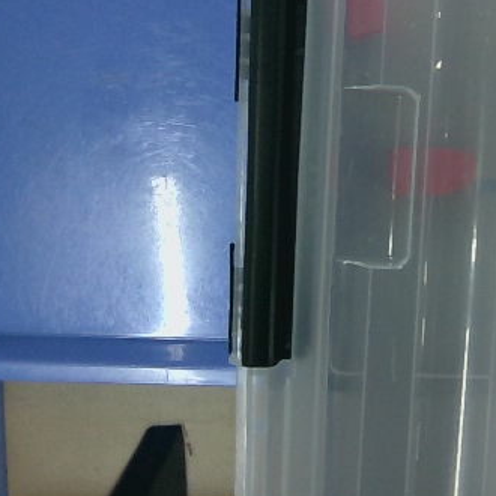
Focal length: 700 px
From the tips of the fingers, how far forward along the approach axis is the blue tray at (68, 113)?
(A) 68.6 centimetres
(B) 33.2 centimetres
B
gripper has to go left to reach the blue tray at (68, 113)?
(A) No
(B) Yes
B
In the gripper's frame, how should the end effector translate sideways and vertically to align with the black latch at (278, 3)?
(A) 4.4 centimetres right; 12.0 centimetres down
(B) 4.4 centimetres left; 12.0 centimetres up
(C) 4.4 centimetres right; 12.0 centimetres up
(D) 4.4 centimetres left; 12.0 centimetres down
B
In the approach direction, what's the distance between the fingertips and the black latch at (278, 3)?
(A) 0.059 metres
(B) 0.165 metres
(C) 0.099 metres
B
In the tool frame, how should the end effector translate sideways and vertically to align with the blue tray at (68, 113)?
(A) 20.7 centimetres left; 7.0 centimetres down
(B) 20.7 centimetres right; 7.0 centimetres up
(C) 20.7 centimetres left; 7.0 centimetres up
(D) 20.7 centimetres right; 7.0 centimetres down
C
